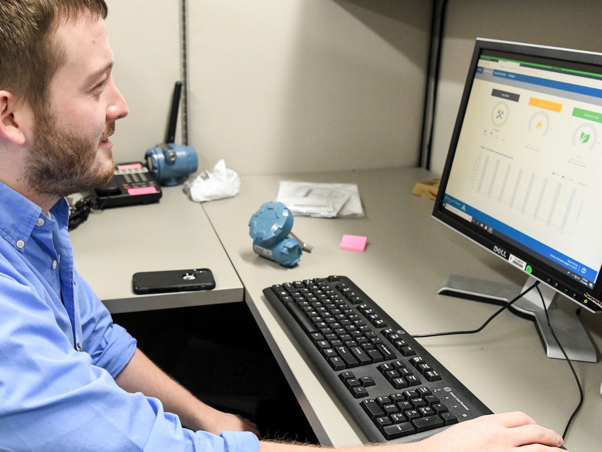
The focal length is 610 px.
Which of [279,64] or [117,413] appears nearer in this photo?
[117,413]

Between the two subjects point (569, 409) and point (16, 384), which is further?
point (569, 409)

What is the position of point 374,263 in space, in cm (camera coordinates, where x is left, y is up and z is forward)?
(-15, -8, 124)

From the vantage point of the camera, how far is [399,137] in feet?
6.50

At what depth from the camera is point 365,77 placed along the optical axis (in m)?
1.89

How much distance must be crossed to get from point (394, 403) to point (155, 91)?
125 cm

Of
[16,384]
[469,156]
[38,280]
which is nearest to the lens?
[16,384]

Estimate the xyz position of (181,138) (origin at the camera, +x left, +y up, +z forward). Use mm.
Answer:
(353, 258, 1780)

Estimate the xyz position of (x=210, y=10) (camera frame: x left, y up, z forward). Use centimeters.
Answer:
(25, 60, 169)

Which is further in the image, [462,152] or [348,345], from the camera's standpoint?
[462,152]

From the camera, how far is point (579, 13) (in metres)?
1.27

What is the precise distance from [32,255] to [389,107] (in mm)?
1379

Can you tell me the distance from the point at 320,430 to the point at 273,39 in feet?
4.23

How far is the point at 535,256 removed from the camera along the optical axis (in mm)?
985

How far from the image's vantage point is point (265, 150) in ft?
6.09

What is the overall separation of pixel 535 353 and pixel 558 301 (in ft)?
0.64

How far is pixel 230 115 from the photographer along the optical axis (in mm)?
1794

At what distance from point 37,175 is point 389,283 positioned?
66cm

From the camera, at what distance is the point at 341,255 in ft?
4.20

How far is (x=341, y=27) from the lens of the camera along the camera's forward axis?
1.82m

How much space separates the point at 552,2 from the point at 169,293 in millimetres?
1021

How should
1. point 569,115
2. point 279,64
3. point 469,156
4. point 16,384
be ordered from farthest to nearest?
point 279,64
point 469,156
point 569,115
point 16,384

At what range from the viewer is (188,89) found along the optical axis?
1.74 metres
